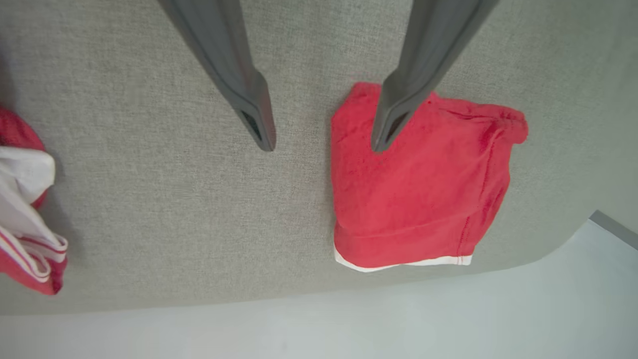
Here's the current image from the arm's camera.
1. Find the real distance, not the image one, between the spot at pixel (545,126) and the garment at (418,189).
20.1 centimeters
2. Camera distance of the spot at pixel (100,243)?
20.3 centimeters
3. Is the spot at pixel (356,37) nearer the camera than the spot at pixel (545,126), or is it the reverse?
the spot at pixel (356,37)
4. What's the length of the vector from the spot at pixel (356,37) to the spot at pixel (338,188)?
10.6 centimeters
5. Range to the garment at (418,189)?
18.2 centimeters
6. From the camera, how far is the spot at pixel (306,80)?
17.0 centimeters
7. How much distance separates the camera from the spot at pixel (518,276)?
70.9 centimeters
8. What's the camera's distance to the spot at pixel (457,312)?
55.5 centimeters
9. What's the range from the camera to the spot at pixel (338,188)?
18.8 centimeters
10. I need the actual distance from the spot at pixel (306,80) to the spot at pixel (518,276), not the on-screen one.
88.1 centimeters
